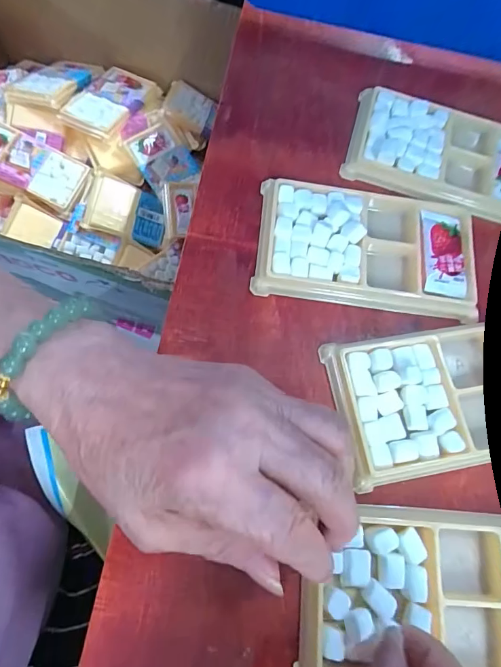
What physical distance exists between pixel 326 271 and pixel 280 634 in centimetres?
18.7

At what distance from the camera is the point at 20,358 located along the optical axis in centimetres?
17.4

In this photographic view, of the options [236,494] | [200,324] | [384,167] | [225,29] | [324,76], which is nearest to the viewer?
[236,494]

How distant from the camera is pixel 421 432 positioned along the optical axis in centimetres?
22.5

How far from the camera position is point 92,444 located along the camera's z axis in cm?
15.8

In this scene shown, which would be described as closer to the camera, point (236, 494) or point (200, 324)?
point (236, 494)

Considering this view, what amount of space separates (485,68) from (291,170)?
187 mm

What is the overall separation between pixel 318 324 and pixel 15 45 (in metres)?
0.692

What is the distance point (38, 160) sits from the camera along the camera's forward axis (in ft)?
1.688

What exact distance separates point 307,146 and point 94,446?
0.240 m

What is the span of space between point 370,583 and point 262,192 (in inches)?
8.95

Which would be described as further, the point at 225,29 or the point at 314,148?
the point at 225,29

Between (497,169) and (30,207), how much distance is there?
1.661 feet

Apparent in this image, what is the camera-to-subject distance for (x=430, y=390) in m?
0.232

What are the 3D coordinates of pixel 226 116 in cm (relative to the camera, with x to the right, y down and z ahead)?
(-1.7, -15.3, 29.5)

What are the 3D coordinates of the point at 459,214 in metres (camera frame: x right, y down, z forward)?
(0.137, -0.078, 0.274)

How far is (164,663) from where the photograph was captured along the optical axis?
0.188 meters

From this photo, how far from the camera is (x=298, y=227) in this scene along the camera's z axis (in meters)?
0.253

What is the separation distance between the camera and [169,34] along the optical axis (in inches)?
21.61

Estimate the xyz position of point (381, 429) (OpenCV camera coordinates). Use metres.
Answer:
(0.070, 0.051, 0.223)

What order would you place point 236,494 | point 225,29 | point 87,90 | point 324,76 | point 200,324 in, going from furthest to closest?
point 87,90 → point 225,29 → point 324,76 → point 200,324 → point 236,494

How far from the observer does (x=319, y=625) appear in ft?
0.630
